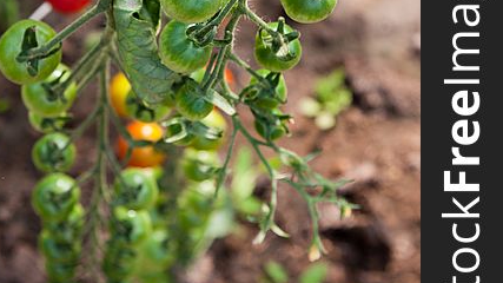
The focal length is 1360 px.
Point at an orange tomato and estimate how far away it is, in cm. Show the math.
Position in the image: (141, 151)
Opposite edges: (138, 168), (146, 123)
Size in the image = √((146 - 138)² + (168 - 123)²) = 46 px
Actual size ≈ 2.2 cm
Distance = focal length · actual size / size in the image = 1360 · 2.2 / 46 = 65.0 cm
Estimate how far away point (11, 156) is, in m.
0.867
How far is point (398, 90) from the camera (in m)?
0.918
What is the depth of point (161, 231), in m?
0.728
